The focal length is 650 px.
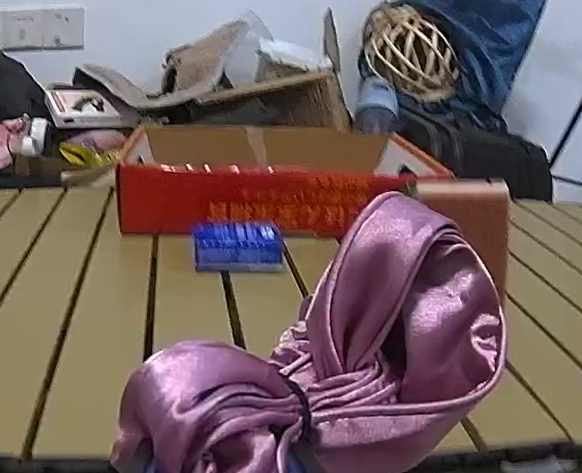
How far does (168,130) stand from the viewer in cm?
83.1

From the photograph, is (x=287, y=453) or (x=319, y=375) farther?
(x=319, y=375)

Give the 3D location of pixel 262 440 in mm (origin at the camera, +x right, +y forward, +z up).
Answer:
(-6, 138, -45)

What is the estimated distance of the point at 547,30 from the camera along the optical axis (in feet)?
4.79

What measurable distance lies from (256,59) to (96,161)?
1.180 feet

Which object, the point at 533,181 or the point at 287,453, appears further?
the point at 533,181

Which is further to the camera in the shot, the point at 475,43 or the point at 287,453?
the point at 475,43

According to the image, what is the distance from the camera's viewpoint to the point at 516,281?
0.58m

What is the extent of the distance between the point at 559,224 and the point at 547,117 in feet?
2.79

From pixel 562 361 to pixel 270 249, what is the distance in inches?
10.14

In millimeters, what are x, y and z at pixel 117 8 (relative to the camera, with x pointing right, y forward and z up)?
(-359, 1282, 492)

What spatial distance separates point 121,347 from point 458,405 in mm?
301

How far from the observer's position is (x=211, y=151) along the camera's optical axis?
0.84 m

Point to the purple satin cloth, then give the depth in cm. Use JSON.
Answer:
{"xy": [309, 374], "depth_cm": 17.5}

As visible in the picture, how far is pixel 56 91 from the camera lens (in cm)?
108.3

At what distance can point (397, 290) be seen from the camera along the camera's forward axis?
0.17m

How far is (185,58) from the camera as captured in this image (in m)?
1.07

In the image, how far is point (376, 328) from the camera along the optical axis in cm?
17.2
